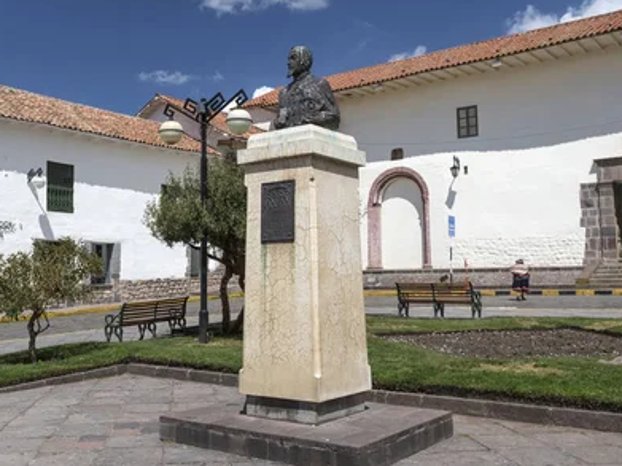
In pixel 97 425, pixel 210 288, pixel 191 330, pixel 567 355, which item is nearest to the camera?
pixel 97 425

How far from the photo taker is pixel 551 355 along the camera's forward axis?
8.85 metres

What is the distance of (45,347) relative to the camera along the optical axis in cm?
1087

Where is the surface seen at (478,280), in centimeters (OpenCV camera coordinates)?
(555, 159, 2231)

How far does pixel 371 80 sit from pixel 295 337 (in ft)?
67.6

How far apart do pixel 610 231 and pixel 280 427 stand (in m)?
18.3

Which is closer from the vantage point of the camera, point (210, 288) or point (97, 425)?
point (97, 425)

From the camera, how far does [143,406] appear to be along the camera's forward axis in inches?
260

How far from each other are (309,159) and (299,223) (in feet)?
1.64

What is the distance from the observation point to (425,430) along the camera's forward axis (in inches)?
197

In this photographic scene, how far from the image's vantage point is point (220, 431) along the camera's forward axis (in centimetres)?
489

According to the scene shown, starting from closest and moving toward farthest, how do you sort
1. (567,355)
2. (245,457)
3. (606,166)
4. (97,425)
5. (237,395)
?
(245,457), (97,425), (237,395), (567,355), (606,166)

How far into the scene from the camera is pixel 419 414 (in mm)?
5314

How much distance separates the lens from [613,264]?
20.4m

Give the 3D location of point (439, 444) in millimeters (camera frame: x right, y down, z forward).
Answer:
(979, 1618, 5115)

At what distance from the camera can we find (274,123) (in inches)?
232

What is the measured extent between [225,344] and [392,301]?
986cm

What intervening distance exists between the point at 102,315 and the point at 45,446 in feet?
46.4

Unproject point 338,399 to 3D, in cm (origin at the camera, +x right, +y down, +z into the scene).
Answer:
(20, 129, 511)

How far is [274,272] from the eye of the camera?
16.9ft

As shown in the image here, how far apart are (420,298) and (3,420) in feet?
33.0

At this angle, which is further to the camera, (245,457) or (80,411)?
(80,411)

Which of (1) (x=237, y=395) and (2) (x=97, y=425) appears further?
(1) (x=237, y=395)
